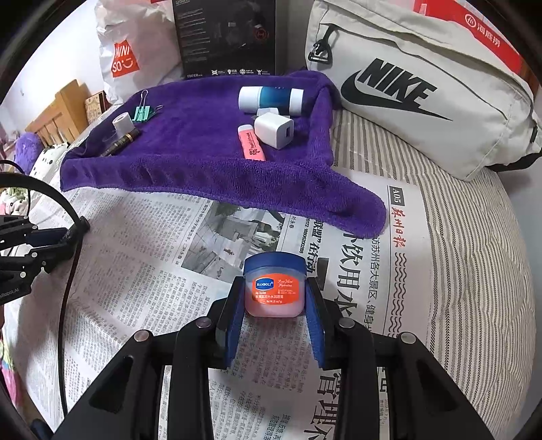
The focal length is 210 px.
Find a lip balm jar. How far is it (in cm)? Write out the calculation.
Pixel: (275, 277)
Edge pixels: (275, 251), (275, 317)
Size in pixels = 317 - 251 = 66 px
Actual size: about 3.6 cm
Depth = focal length * actual size / size in pixels = 210 * 3.6 / 66 = 11.5 cm
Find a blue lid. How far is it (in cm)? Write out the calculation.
Pixel: (287, 260)
Edge pixels: (244, 262), (305, 263)
Size in pixels = sqrt((305 - 244)^2 + (263 - 262)^2) = 61 px
Actual size: about 3.5 cm
Depth = focal length * actual size / size in pixels = 210 * 3.5 / 61 = 12.0 cm
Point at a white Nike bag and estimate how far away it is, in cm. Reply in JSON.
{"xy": [424, 84], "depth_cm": 14.3}
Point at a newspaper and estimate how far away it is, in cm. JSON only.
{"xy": [159, 257], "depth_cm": 13.5}
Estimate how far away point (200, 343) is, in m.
0.066
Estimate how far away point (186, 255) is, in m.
0.136
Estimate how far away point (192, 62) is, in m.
0.304
